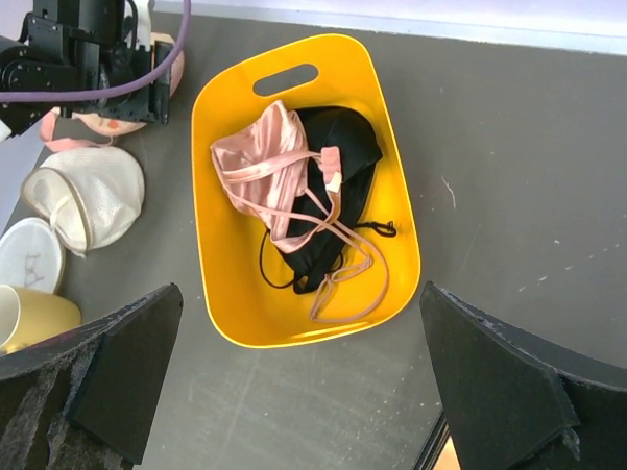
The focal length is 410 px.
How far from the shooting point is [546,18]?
480 mm

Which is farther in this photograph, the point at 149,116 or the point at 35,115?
the point at 149,116

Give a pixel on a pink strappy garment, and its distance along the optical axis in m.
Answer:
(264,172), 0.446 m

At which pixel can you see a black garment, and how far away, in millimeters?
[347, 156], 455 millimeters

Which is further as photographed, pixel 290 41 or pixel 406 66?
pixel 290 41

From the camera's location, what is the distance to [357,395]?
0.444m

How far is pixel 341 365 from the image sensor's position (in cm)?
45.7

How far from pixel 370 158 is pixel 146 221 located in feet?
1.112

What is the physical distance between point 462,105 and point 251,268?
322 mm

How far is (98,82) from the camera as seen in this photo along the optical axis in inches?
14.99

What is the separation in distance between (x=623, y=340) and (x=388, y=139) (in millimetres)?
303

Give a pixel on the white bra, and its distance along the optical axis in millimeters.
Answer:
(87, 198), 517 millimeters

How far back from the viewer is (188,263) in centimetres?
55.0

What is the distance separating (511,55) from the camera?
1.613ft

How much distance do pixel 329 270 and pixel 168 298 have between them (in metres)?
0.342

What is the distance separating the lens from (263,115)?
0.498m

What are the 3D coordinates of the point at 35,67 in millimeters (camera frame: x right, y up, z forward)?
(-222, 134, 323)

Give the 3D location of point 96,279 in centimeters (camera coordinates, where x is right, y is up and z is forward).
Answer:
(-31.6, -6.5, 58.9)

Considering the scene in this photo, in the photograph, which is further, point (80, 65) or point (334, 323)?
point (334, 323)

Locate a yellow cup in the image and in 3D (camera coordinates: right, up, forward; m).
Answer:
(8, 318), at (-0.394, -0.108, 0.519)

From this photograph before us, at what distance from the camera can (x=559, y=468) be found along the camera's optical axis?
0.071 meters
